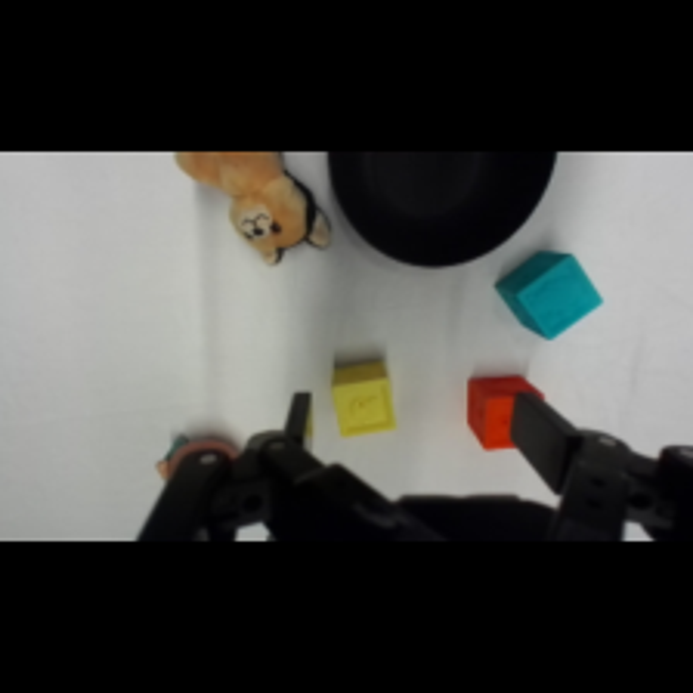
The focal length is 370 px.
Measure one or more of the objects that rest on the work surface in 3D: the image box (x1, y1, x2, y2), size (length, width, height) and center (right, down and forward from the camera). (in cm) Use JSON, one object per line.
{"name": "teal cube", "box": [498, 254, 603, 340], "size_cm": [6.4, 6.4, 5.4], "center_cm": [18.5, -5.1, 35.6]}
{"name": "yellow cube", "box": [334, 362, 396, 436], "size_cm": [6.3, 5.7, 5.1], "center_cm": [1.7, 5.0, 38.9]}

